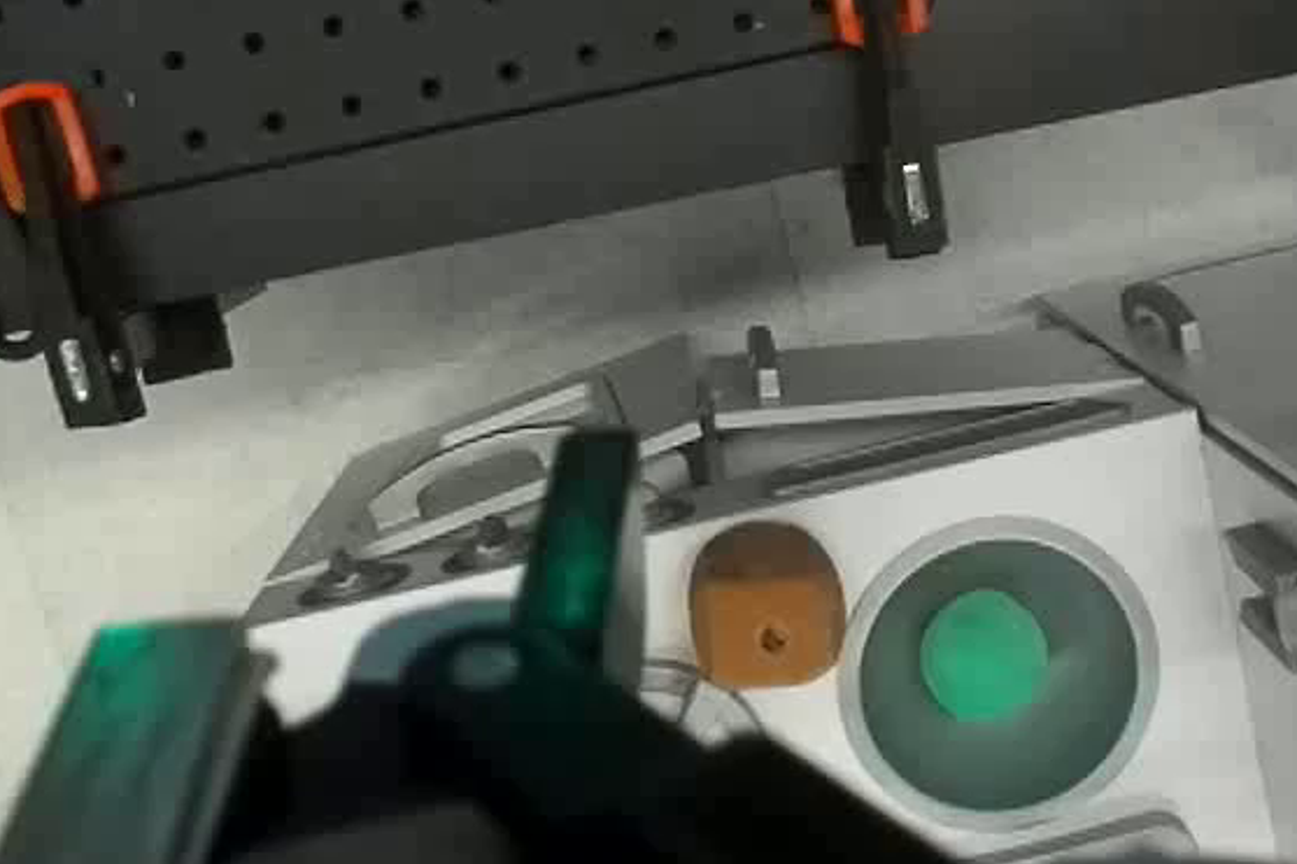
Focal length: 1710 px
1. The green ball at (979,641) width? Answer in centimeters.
6.6 cm
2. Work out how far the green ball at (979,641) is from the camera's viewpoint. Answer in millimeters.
857 mm
